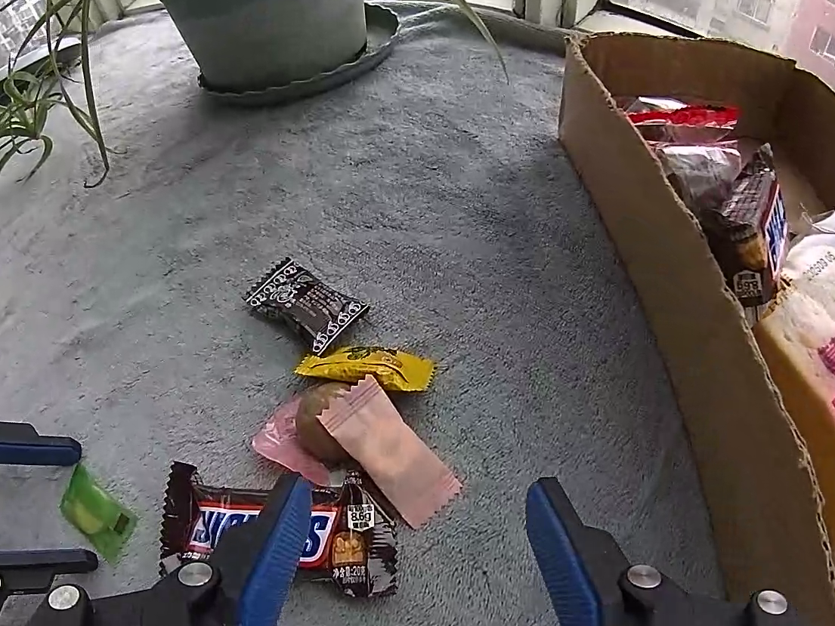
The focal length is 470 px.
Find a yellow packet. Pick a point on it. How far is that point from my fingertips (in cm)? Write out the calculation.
Where the fingertips would meet: at (417, 496), depth ≈ 12.9 cm
Yellow packet: at (400, 371), depth ≈ 15.5 cm
Ahead = object depth - fingertip depth = 15.5 - 12.9 = 2.6 cm
Right of the fingertips ≈ -0.5 cm
Down from the fingertips ≈ -3.6 cm
Straight-line distance = √(ahead² + right² + down²) = √(2.6² + (-0.5)² + (-3.6)²) = 4.5 cm
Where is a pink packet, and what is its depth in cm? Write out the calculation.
Location: (363, 418)
Edge pixels: (341, 393), (441, 508)
Span in the image = √((441 - 341)² + (508 - 393)²) = 152 px
Physical span ≈ 4.9 cm
Depth = focal length × physical span / span in the image = 470 × 4.9 / 152 = 15.2 cm
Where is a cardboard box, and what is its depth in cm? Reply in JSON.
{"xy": [757, 476], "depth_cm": 10.0}
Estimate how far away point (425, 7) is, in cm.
28.6
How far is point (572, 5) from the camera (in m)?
0.242
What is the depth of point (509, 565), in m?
0.137
